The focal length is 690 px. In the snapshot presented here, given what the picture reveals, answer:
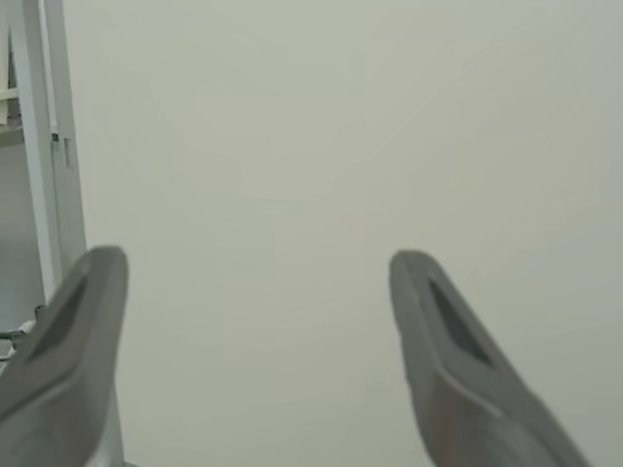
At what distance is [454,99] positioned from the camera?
0.580 meters

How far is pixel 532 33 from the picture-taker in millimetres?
542

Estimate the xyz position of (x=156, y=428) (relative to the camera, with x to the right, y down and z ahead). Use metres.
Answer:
(-0.190, 0.239, 0.842)

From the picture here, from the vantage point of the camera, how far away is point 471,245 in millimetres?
611

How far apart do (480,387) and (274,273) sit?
0.628 metres

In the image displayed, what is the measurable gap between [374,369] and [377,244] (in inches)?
5.16

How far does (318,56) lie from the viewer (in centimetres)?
61.7

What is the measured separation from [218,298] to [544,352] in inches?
13.01

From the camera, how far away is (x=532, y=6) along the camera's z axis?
0.537m

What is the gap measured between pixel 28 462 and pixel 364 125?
1.859ft

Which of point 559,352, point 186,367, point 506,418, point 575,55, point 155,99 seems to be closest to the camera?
point 506,418

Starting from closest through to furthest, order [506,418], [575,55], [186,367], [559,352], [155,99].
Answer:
1. [506,418]
2. [575,55]
3. [559,352]
4. [155,99]
5. [186,367]

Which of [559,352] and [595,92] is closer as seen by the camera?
[595,92]

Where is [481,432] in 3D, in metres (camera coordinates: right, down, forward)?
(0.018, 0.021, 0.074)

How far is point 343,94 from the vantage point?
0.617m

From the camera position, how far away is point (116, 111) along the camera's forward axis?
724 mm

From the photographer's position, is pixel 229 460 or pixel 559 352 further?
pixel 229 460

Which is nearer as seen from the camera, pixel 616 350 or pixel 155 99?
pixel 616 350

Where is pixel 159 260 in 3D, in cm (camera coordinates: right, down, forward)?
(-16.9, 3.0, 76.1)

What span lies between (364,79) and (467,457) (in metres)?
0.554

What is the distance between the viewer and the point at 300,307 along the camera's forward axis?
70.2cm

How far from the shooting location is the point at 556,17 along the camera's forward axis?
532 millimetres
